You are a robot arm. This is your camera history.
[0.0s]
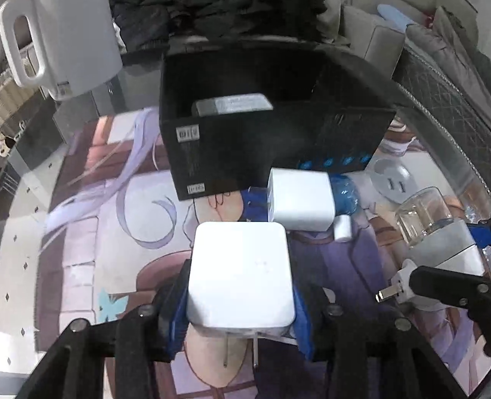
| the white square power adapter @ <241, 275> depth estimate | 10.0 cm |
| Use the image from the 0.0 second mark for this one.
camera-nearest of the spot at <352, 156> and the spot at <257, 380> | the spot at <257, 380> |
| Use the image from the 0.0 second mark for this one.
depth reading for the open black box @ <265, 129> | 13.8 cm |
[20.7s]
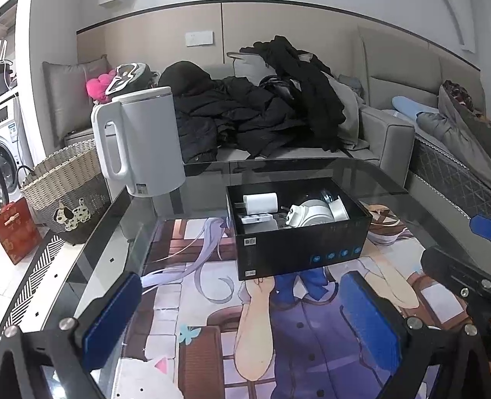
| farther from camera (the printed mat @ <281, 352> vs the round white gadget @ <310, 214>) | the round white gadget |
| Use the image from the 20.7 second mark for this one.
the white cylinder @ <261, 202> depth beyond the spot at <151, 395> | 17.0 cm |
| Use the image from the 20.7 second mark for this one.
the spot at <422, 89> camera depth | 127.7 cm |
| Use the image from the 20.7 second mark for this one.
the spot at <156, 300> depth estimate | 25.3 cm |
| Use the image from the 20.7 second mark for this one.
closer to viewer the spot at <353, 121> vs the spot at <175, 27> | the spot at <353, 121> |
